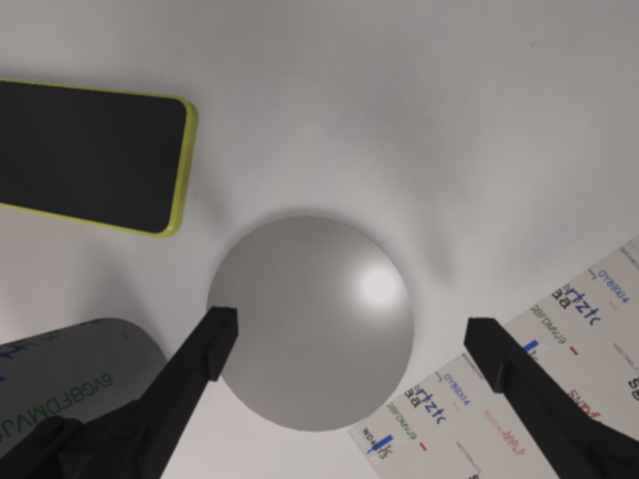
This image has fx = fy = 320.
Input: Could you tell me how far apart the coaster at (313,322) and the phone at (83,152) really are, in centimeters? Use a full sentence.
Output: The direct distance between the coaster at (313,322) and the phone at (83,152) works out to 14 centimeters.
Input: Compute the depth of the coaster at (313,322) in camera coordinates. (in centimeters) Use a full sentence.
Output: The photo places the coaster at (313,322) at a depth of 15 centimeters.
Input: How far do you reckon the can at (56,381) is from the spot at (549,359), in centimeters? Use a full sentence.
Output: The Euclidean distance from the can at (56,381) to the spot at (549,359) measures 18 centimeters.
Input: In this image, which is closer: the phone at (83,152) or the can at (56,381)? Use a full sentence.
Output: Depth-wise, of the phone at (83,152) and the can at (56,381), the nearer is the can.
